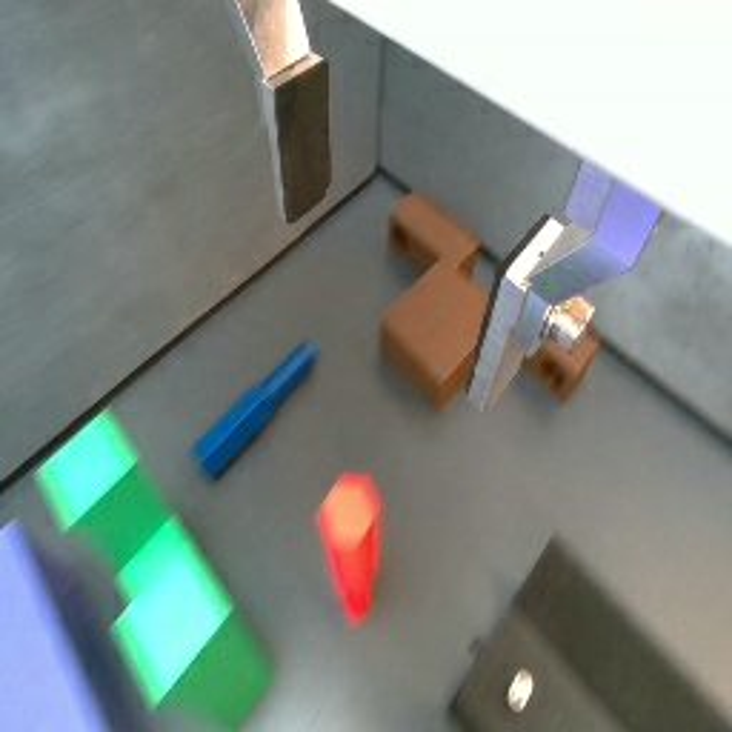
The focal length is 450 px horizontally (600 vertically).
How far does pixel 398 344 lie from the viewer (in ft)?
1.049

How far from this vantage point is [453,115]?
0.377 metres

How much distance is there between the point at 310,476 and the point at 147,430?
0.122 metres

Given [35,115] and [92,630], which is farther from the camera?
[35,115]

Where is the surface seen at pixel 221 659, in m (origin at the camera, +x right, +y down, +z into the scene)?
(-0.055, 0.088, 0.179)

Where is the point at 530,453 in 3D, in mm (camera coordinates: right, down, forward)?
(119, 43, 306)

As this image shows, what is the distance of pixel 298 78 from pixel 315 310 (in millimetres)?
246

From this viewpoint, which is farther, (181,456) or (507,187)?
(507,187)

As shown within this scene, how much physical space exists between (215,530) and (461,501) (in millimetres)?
159

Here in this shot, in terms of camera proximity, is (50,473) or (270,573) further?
(270,573)

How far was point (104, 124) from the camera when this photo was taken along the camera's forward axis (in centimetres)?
31.6

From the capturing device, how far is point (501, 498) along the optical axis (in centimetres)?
29.1

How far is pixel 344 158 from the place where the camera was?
419 mm

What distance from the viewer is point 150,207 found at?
13.22 inches

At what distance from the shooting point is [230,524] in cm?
28.7

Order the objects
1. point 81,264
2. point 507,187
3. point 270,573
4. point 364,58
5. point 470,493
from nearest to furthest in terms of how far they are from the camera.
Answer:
point 270,573 < point 470,493 < point 81,264 < point 507,187 < point 364,58

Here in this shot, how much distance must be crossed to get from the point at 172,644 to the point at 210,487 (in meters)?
0.141

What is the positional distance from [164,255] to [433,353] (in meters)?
0.212

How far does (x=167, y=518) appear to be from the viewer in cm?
23.1

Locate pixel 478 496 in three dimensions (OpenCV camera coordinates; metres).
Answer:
(0.080, 0.062, 0.293)

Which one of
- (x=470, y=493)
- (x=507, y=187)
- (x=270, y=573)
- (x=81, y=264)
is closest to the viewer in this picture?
(x=270, y=573)

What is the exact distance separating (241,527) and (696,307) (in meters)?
0.316

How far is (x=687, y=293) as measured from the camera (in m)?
0.293
